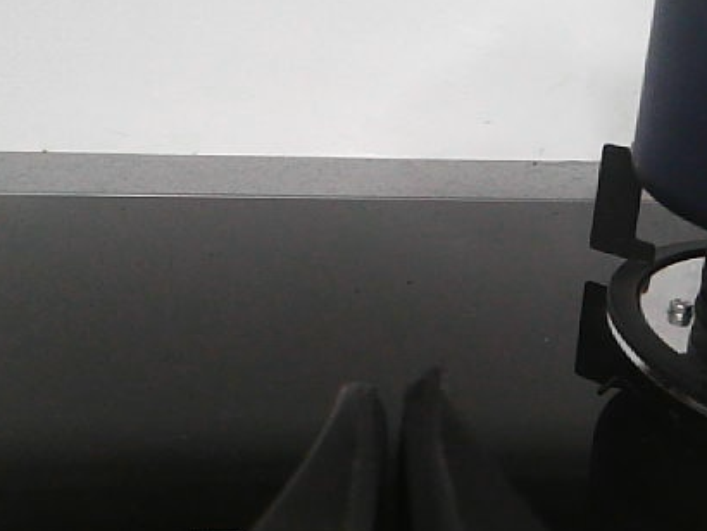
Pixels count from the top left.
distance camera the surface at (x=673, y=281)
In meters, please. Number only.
0.365
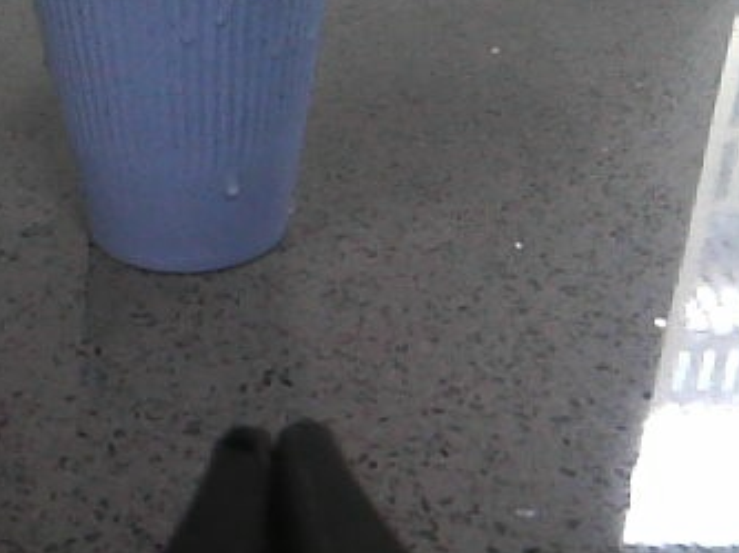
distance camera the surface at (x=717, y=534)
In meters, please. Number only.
0.214
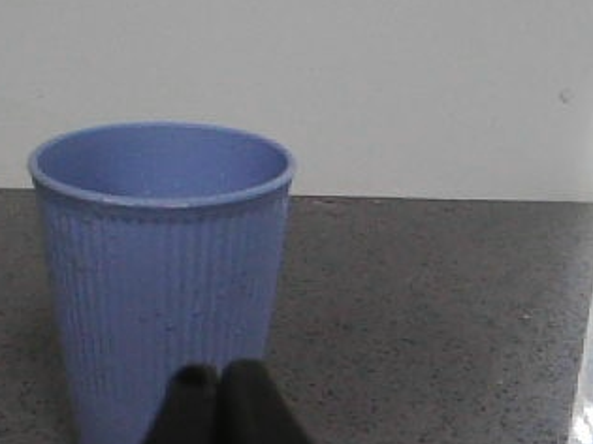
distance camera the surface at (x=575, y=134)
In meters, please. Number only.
0.567
